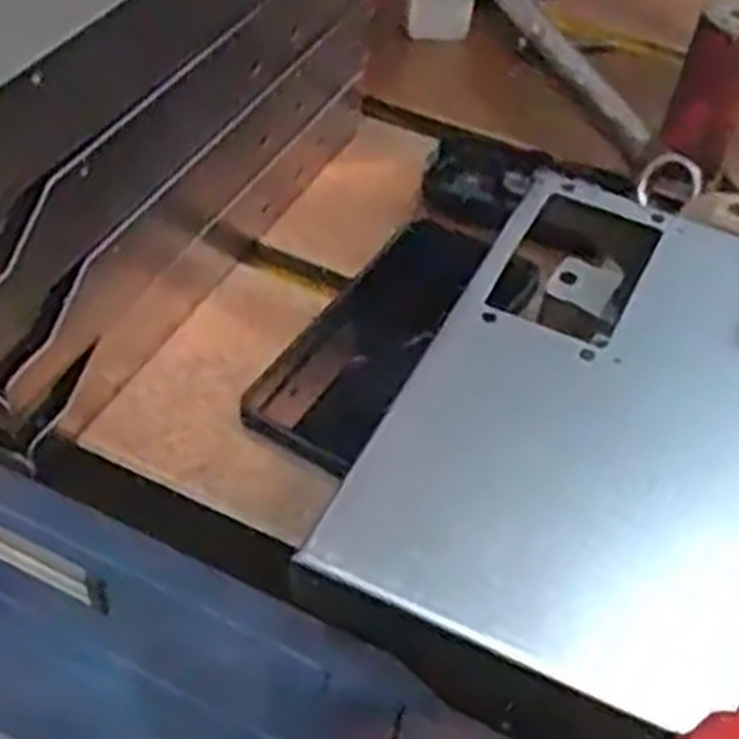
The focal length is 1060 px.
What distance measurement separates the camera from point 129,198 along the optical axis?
44.4 centimetres

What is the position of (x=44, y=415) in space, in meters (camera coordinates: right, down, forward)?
(-0.143, 0.021, 0.457)

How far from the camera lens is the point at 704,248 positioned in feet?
1.330

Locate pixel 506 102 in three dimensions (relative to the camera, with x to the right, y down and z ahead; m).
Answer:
(0.089, -0.175, 0.725)

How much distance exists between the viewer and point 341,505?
1.041 ft

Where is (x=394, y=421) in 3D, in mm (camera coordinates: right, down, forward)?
(7, 17, 340)

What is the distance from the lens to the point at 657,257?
401mm

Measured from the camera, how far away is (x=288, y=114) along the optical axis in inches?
21.80

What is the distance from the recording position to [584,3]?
0.784 meters

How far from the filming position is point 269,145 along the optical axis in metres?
0.548

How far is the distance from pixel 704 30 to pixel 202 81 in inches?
11.24

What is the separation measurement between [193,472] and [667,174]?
1.033 ft

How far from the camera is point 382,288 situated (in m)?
0.554

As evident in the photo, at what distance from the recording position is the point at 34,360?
16.99 inches
